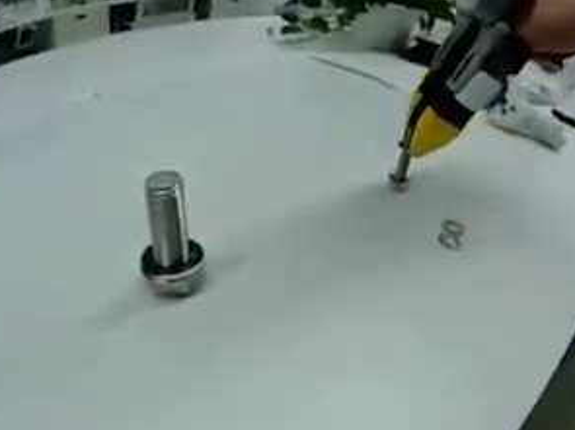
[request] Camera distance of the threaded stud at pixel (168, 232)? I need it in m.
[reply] about 0.206 metres
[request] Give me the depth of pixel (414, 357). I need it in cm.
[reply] about 20.2 centimetres
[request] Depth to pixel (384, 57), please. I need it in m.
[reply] about 0.872 metres
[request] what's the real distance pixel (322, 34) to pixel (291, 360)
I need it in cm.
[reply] about 78.9 centimetres
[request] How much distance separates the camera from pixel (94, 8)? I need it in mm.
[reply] about 2466 millimetres
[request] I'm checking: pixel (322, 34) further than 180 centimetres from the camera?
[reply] nope
